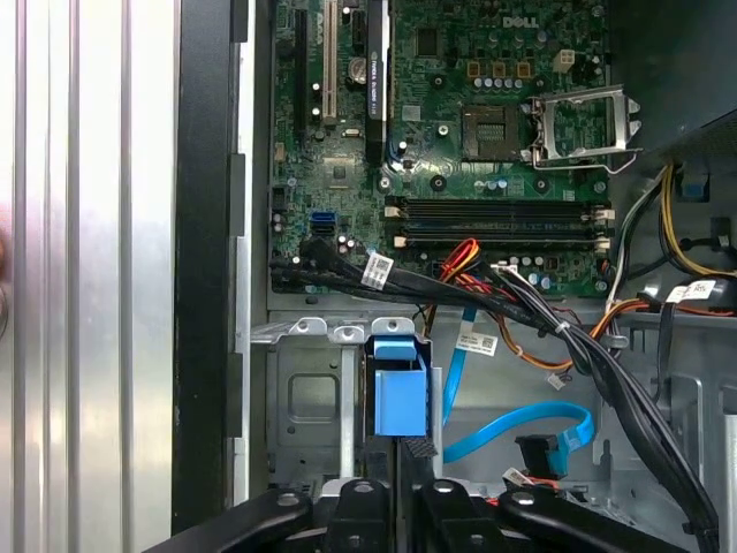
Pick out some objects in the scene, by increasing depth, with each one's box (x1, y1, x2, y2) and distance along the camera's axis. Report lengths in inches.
1. blue plastic latch: [374, 336, 417, 361]; 7.1 in
2. blue plastic latch: [374, 370, 427, 437]; 7.3 in
3. black cable bundle: [272, 240, 719, 553]; 8.8 in
4. yellow wire: [661, 166, 737, 275]; 12.0 in
5. black RAM slot: [395, 229, 597, 250]; 12.3 in
6. black RAM slot: [404, 211, 584, 225]; 12.6 in
7. black RAM slot: [400, 200, 592, 221]; 12.7 in
8. black RAM slot: [294, 9, 309, 143]; 12.8 in
9. metal CPU socket bracket: [530, 85, 641, 174]; 12.9 in
10. green motherboard: [271, 0, 610, 296]; 13.0 in

